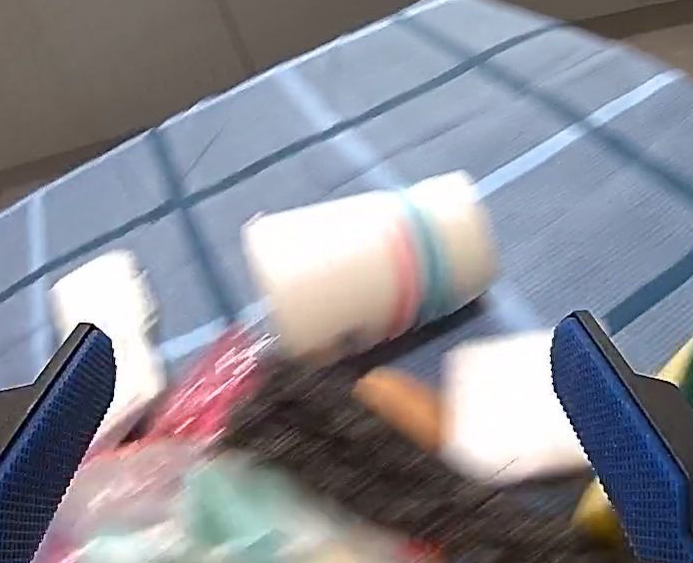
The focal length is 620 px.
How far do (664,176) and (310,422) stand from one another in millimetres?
212

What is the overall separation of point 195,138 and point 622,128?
275mm

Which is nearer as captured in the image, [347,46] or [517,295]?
[517,295]

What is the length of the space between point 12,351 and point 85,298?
0.071m

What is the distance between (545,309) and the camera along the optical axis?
250 mm

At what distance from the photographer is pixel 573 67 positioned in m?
0.348

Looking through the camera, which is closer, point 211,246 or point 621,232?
point 621,232

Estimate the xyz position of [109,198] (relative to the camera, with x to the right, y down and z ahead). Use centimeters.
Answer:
(-15.8, -5.1, 38.9)

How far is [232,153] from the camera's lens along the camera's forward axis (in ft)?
1.269

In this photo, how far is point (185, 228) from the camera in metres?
0.346

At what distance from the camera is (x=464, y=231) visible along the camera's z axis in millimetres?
231

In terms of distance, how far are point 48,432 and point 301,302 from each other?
0.464 feet

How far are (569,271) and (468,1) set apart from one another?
0.290m

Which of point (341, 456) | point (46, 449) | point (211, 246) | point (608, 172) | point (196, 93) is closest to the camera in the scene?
point (46, 449)

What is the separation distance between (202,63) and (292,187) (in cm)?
99.1

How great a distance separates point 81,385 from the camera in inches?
3.95

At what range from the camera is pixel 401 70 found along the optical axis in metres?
0.400

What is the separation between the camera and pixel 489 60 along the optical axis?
0.379 meters

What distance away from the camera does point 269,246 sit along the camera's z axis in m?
0.229

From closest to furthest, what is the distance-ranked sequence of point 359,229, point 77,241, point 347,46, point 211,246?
point 359,229, point 211,246, point 77,241, point 347,46

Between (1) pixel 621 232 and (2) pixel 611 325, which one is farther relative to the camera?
(1) pixel 621 232

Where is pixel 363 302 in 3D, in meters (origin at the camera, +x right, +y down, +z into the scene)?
(0.006, 0.008, 0.227)

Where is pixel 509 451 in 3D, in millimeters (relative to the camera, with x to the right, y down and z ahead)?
(51, 56, 189)
